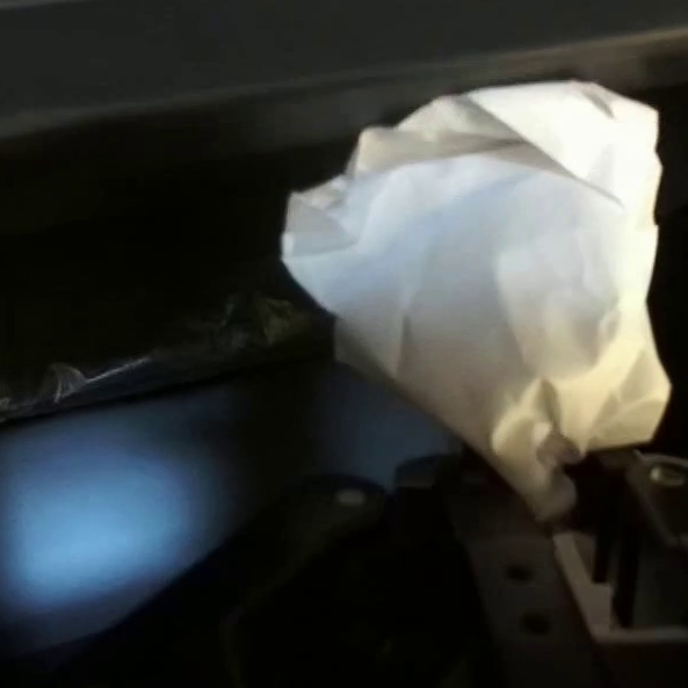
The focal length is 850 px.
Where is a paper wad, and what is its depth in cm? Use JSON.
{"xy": [490, 260], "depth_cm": 12.9}
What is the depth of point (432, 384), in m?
0.13
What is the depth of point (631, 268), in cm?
13.0
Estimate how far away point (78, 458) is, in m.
0.54
